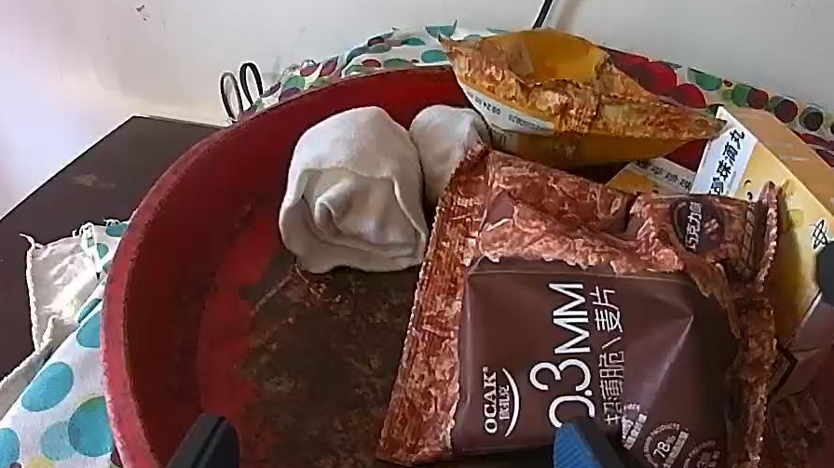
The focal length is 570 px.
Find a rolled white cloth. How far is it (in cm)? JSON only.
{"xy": [348, 191], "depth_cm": 20.8}
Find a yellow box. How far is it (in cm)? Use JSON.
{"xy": [806, 191], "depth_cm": 15.2}
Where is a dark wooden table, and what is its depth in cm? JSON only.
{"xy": [14, 275], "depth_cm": 43.8}
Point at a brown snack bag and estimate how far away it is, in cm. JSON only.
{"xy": [581, 350], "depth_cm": 15.1}
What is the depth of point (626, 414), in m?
0.141
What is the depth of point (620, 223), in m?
0.170
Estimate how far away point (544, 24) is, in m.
0.440
